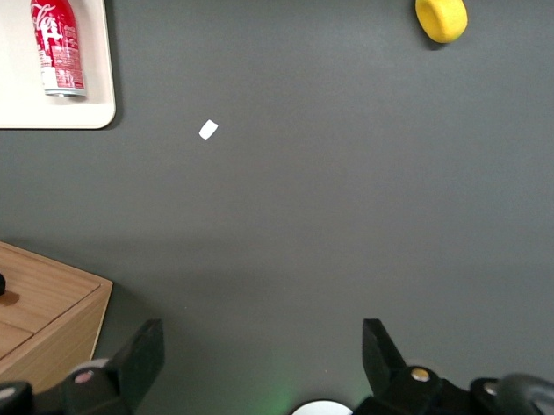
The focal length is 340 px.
Which of the spot at pixel (41, 278) or the spot at pixel (162, 361) is the shorter distance from the camera?
the spot at pixel (162, 361)
Does the spot at pixel (335, 304) lie beyond 100 cm of the camera? True or false?
false
How far into the scene is the spot at pixel (283, 253), counting from the camera in cm?
approximately 57.3 cm
How far do you reckon the spot at pixel (283, 253) is from the spot at pixel (281, 187) in cm?
approximately 11.2 cm
Kindly provide the distance between the spot at pixel (41, 278) and the spot at pixel (162, 361). Report lengths in cm.
approximately 51.1 cm
How far is the spot at pixel (468, 343) from me, looking through this camera in cm?
approximately 59.8 cm
Please tell me the depth of the spot at pixel (281, 187) as seen from the camera. Report lengths in cm.
approximately 55.1 cm
I'd like the distance from the camera to the spot at pixel (121, 119). Report lengths in cm.
approximately 53.6 cm
